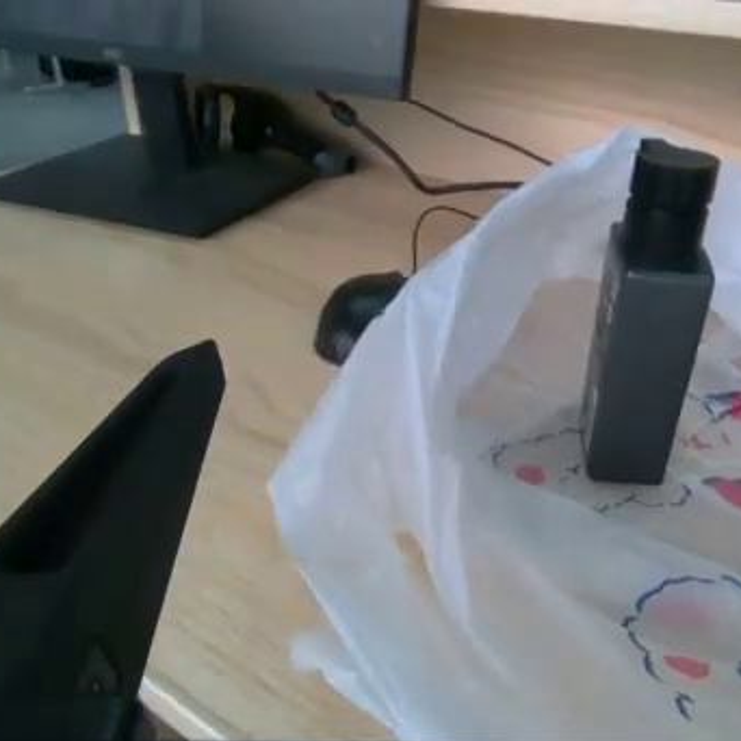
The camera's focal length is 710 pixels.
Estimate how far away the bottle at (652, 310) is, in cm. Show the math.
Real size ≈ 13.8 cm
Opposite edges: (624, 481), (679, 148)
Size in the image = √((679 - 624)² + (481 - 148)²) = 338 px
Distance = focal length × real size / size in the image = 710 × 13.8 / 338 = 29.0 cm
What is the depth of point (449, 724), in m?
0.18
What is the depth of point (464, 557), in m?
0.22
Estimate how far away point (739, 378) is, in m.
0.38
